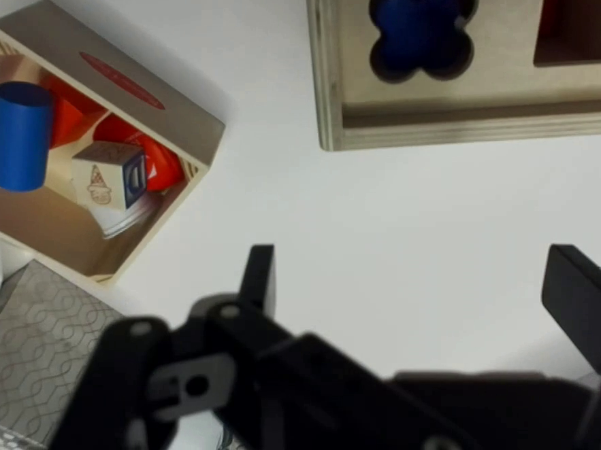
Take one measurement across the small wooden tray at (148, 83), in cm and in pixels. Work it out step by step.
Physical span ≈ 14.2 cm
Edges: (14, 243), (124, 53)
Apparent span = sqrt((124 - 14)^2 + (243 - 53)^2) = 220 px
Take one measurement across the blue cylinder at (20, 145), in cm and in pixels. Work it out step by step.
Physical span ≈ 6.5 cm
Edges: (18, 192), (25, 82)
Apparent span = sqrt((25 - 18)^2 + (192 - 82)^2) = 110 px
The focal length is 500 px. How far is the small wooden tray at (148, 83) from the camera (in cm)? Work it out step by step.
Distance from the camera = focal length * physical span / apparent span = 500 * 14.2 / 220 = 32.3 cm
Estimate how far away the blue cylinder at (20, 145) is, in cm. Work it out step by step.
Distance from the camera = focal length * physical span / apparent span = 500 * 6.5 / 110 = 29.5 cm
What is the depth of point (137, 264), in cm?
41.6
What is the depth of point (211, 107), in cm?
33.8
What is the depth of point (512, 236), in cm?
39.8
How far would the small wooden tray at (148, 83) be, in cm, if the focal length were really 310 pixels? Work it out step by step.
Distance from the camera = focal length * physical span / apparent span = 310 * 14.2 / 220 = 20.0 cm
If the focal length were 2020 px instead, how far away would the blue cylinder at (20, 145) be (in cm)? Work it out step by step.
Distance from the camera = focal length * physical span / apparent span = 2020 * 6.5 / 110 = 119.4 cm
